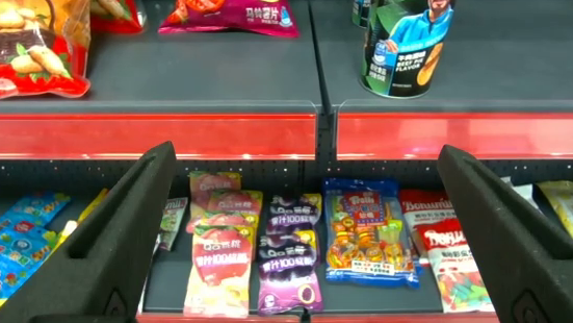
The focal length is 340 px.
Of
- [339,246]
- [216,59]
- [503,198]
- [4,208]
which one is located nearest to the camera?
[503,198]

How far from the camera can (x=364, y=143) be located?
0.297m

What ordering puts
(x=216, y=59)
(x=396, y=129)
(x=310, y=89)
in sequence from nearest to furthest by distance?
1. (x=396, y=129)
2. (x=310, y=89)
3. (x=216, y=59)

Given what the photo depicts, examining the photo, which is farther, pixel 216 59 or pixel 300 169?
pixel 300 169

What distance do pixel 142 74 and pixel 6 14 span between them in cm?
12.5

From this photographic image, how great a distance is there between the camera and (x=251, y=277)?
60.5 centimetres

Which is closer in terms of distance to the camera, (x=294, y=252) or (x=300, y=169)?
(x=294, y=252)

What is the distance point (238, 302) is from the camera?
571mm

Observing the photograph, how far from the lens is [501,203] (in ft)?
0.312

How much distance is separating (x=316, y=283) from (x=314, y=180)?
0.236 m

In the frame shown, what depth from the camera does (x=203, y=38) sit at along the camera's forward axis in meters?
0.416

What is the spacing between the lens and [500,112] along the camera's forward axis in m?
0.291

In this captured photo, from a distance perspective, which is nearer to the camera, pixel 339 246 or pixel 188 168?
pixel 339 246

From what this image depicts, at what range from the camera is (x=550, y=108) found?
11.47 inches

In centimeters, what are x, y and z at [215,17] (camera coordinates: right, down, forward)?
(-8.3, -17.1, 40.8)

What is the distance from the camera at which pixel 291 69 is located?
0.352 metres

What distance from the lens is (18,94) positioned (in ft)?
1.035

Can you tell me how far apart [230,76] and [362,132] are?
14.3 cm

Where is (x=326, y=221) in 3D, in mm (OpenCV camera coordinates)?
(81, 120, 679)

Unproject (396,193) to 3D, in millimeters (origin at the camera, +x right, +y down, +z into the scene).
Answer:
(235, 68, 721)

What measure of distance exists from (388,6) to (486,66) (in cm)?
15.6

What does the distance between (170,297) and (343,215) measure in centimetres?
35.3

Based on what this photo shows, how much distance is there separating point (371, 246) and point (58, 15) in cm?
56.5
